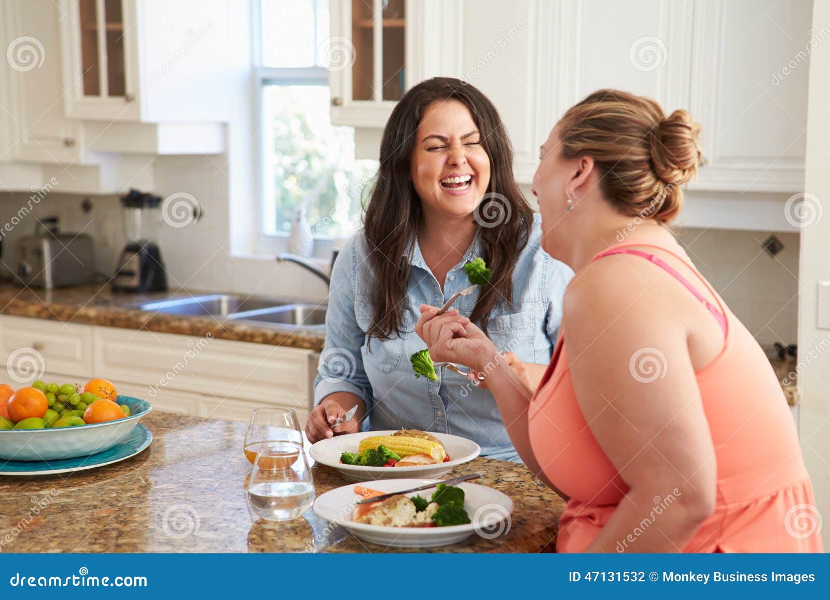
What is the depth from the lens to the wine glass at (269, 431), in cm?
140.2
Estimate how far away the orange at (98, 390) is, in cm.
165.2
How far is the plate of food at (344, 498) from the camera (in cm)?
123.5
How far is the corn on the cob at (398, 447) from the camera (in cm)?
150.6
